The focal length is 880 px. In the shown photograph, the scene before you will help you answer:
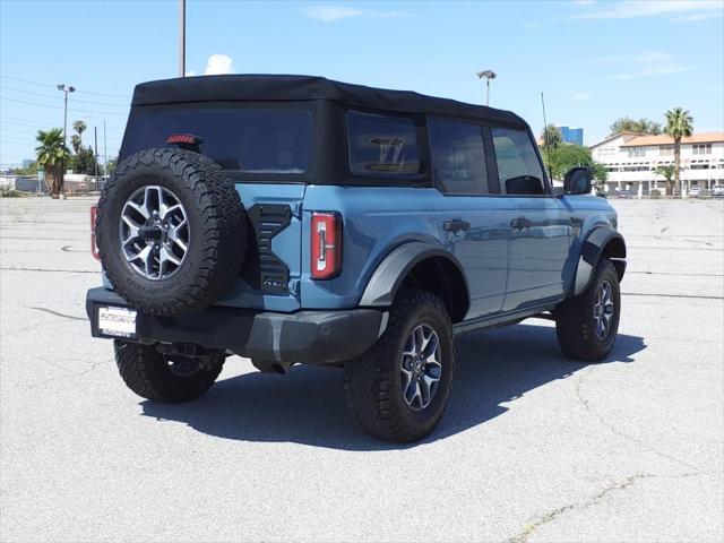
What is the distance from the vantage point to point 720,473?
4.51m

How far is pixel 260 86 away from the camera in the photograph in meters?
4.88

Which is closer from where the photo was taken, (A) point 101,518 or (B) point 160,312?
(A) point 101,518

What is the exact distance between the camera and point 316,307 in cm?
456

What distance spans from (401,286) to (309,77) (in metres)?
1.31

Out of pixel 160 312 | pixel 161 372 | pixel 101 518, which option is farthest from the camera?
pixel 161 372

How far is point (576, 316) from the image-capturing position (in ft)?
23.7

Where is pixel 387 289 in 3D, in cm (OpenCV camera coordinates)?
(14, 9, 468)

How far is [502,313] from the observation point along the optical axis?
6219 mm

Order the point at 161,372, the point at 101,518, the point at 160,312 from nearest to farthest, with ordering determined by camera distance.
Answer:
the point at 101,518, the point at 160,312, the point at 161,372

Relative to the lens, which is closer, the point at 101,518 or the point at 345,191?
the point at 101,518

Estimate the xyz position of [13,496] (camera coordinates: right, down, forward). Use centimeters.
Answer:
(-163, 105, 410)

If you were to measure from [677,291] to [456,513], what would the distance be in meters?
8.85

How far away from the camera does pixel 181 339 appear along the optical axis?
477 cm

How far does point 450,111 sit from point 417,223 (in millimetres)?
1031

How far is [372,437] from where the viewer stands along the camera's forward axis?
199 inches

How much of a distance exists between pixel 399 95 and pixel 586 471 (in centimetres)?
239

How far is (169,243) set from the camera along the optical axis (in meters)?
4.51

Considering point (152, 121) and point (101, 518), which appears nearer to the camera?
point (101, 518)

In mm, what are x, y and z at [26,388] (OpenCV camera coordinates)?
(-2344, 818, 6133)

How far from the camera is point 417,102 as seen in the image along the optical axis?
5.38 metres

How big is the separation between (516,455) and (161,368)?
92.9 inches

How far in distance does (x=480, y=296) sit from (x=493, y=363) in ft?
5.52
